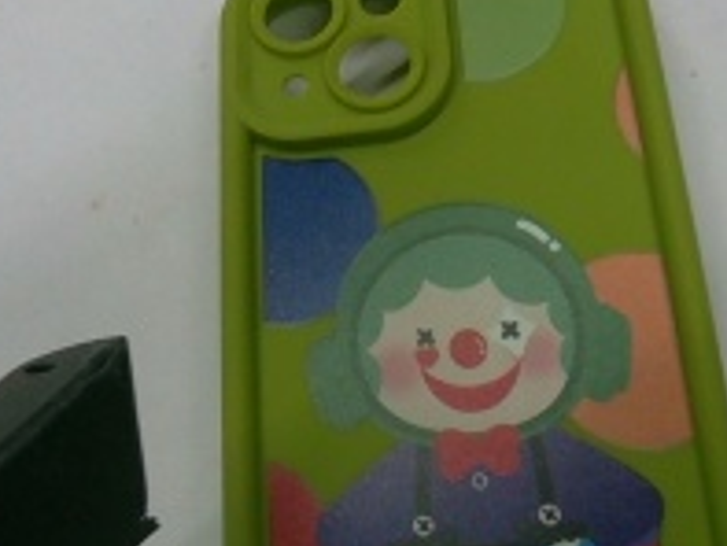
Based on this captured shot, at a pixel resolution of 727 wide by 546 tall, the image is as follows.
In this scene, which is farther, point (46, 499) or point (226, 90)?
point (226, 90)

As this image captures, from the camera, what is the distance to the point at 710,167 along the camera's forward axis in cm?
14.2

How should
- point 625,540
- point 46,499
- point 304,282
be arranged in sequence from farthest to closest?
point 304,282 > point 625,540 > point 46,499

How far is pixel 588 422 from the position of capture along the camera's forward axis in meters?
0.124

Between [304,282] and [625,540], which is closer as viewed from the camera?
[625,540]

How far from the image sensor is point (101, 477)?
8.5cm

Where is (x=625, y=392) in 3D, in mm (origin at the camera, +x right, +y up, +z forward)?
(42, -19, 124)

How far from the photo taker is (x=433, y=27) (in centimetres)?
14.8

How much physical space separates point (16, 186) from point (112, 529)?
0.314 feet

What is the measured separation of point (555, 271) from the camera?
133 millimetres

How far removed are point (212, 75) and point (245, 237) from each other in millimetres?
40

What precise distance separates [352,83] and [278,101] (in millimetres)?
14

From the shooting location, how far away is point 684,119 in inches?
5.74

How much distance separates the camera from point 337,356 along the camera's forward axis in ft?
0.443

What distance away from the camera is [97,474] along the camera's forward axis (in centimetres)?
8.5

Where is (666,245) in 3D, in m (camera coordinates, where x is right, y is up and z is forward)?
(0.050, 0.005, 0.130)

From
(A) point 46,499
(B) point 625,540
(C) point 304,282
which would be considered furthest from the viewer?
(C) point 304,282

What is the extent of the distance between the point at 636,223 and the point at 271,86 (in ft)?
0.232

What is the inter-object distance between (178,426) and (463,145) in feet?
0.229

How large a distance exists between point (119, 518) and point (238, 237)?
6.5 cm

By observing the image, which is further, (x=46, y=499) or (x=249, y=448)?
(x=249, y=448)

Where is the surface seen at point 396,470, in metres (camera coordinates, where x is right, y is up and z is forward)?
(0.005, -0.032, 0.127)

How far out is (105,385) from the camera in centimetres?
8.8
